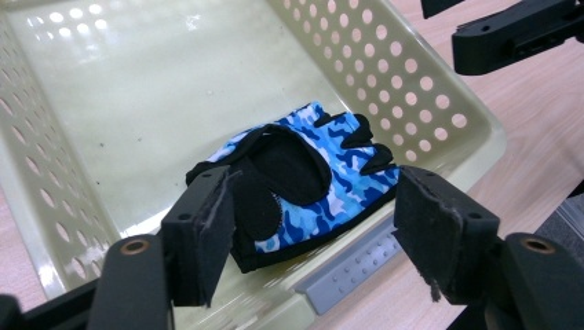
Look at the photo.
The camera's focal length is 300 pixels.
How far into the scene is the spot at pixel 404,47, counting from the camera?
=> 18.6 centimetres
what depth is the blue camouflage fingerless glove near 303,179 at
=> 17.5 centimetres
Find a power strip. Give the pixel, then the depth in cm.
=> No power strip in view, so I can't say.
